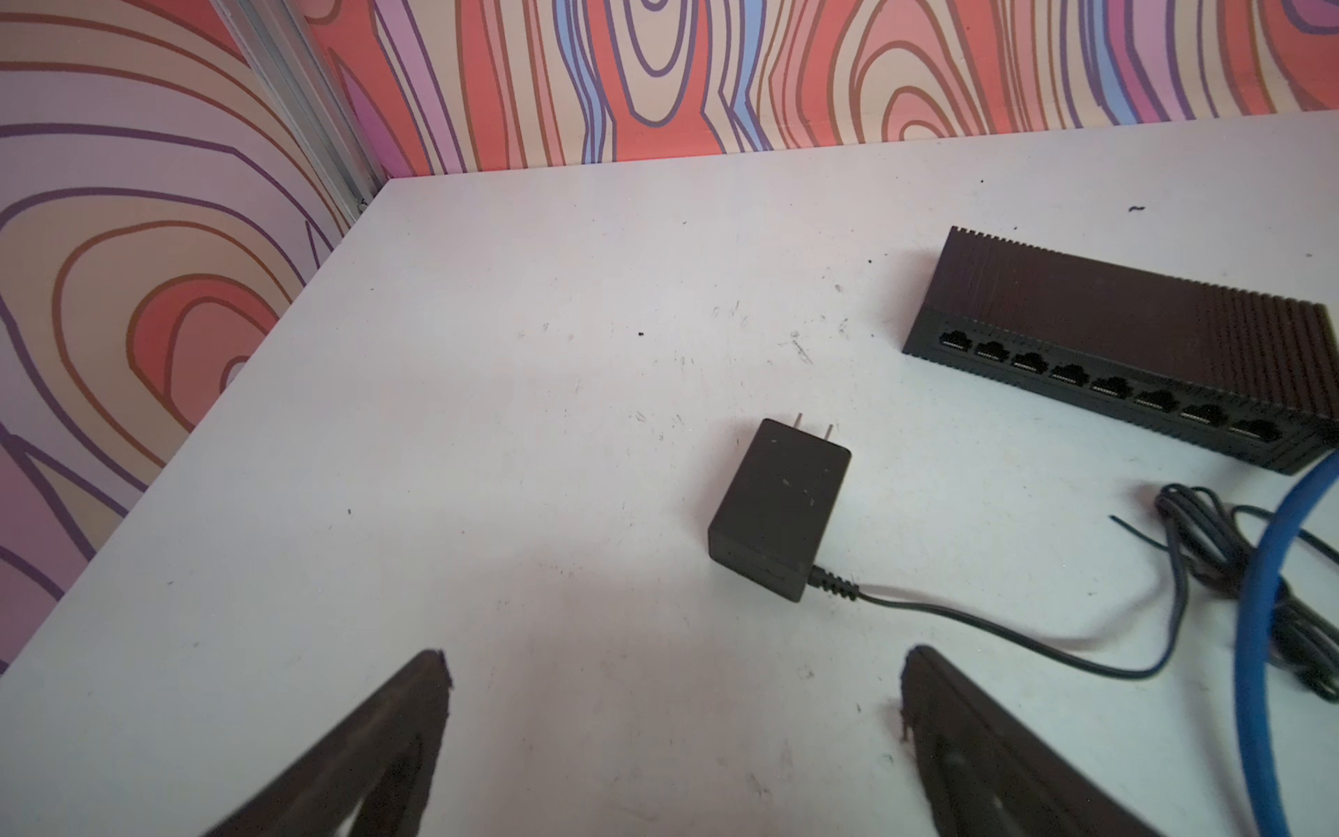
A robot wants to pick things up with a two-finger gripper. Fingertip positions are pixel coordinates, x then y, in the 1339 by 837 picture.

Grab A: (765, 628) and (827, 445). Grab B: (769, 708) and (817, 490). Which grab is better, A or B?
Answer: A

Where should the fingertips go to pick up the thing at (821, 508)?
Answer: [[704, 493], [857, 548]]

